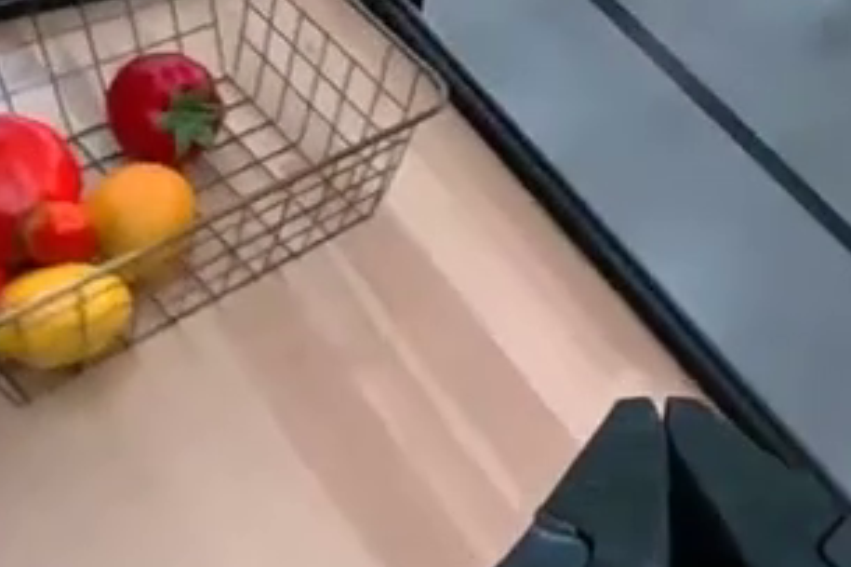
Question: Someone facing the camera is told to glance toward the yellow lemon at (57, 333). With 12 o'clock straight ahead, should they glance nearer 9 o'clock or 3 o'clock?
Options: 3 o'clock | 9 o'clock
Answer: 3 o'clock

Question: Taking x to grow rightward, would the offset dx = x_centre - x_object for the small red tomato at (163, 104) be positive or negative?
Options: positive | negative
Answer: positive

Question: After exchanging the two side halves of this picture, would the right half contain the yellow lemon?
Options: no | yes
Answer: yes

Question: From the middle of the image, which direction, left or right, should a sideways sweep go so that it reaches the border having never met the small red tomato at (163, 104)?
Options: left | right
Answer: right

